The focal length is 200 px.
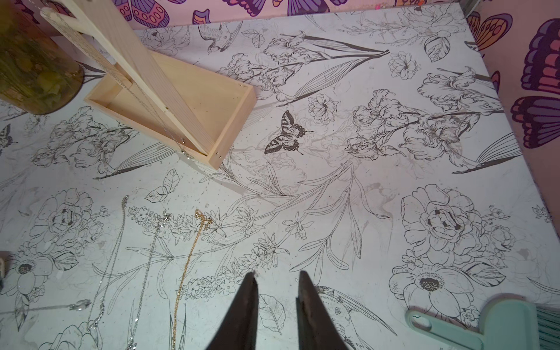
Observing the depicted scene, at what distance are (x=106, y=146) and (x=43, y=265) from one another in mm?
205

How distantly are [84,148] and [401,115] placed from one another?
0.60 metres

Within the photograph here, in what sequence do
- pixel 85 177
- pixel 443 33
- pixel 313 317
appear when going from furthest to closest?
pixel 443 33
pixel 85 177
pixel 313 317

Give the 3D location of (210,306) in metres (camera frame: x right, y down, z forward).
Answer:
(-0.090, 0.175, 0.273)

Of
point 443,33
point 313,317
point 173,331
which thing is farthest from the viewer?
point 443,33

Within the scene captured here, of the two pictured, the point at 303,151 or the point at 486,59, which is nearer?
the point at 303,151

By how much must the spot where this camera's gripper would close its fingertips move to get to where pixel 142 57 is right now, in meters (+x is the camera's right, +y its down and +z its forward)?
(-0.119, -0.145, 0.080)

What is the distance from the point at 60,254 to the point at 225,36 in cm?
50.2

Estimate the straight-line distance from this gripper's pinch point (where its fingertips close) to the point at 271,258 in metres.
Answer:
0.20

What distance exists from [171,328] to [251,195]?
0.20 metres

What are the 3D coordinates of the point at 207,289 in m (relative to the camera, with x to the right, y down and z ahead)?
(-0.096, 0.157, 0.281)

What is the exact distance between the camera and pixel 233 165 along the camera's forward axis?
0.34 m

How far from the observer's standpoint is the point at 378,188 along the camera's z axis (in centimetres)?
30.5

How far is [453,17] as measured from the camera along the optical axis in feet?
1.33

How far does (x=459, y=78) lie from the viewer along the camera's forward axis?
13.99 inches

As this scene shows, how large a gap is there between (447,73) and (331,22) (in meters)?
0.25

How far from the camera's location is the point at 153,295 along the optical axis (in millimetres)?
285

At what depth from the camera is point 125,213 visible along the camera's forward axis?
0.33m

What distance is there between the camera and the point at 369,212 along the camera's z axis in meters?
0.29

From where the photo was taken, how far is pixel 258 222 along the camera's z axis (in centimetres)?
30.6

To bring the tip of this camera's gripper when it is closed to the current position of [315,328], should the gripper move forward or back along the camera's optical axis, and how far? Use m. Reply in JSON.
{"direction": "back", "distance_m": 0.033}

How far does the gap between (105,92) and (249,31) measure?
33.2 cm

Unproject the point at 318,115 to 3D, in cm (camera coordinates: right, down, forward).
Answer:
(8.1, -9.6, 36.0)

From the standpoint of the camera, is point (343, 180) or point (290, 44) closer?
point (343, 180)

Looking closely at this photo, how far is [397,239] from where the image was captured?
27.8 centimetres

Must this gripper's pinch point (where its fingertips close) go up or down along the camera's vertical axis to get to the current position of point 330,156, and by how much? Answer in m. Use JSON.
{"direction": "up", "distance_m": 0.074}

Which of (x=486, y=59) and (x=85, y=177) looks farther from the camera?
(x=486, y=59)
